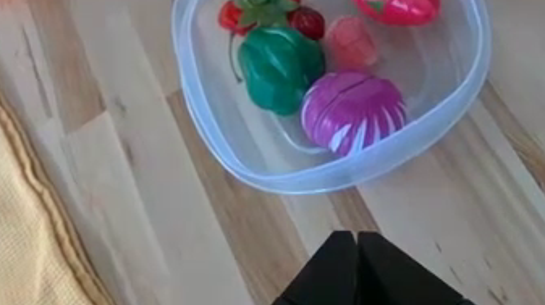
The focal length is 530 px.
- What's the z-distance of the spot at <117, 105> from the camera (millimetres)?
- 352 millimetres
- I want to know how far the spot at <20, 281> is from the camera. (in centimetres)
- 33.9 centimetres
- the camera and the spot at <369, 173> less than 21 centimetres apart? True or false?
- false
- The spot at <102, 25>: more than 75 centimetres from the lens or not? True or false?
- false
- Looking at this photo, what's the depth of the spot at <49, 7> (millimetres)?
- 395 millimetres
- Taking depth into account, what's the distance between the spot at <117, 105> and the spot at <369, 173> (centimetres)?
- 17.4 centimetres
